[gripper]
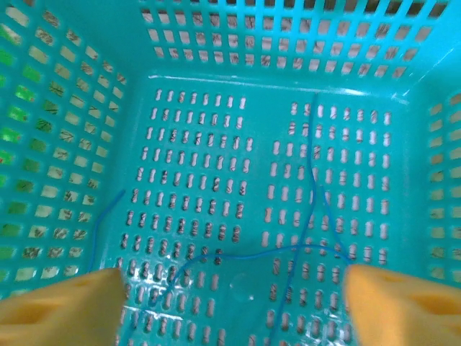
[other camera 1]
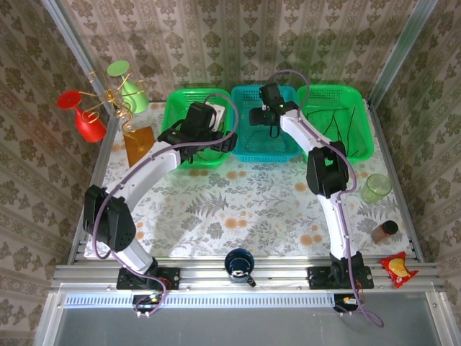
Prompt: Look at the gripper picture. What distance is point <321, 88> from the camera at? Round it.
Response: 19 cm

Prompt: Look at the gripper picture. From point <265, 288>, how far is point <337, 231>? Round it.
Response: 6 cm

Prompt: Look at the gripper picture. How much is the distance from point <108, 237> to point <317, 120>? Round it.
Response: 16 cm

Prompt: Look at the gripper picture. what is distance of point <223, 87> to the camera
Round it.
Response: 20 cm

